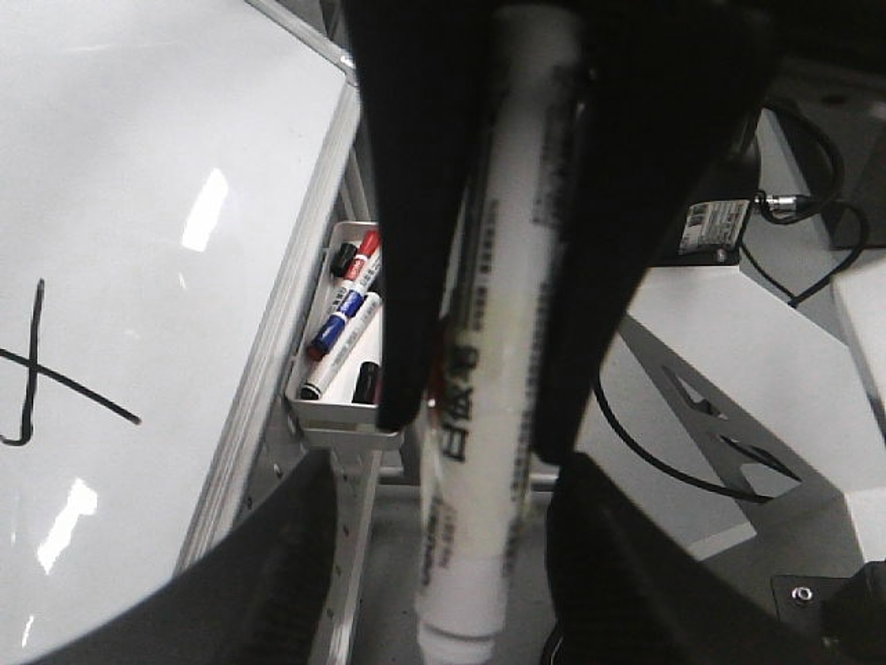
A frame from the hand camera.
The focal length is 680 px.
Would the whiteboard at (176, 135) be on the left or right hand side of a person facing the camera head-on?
right
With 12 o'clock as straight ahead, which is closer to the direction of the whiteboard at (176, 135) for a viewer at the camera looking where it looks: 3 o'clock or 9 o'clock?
9 o'clock
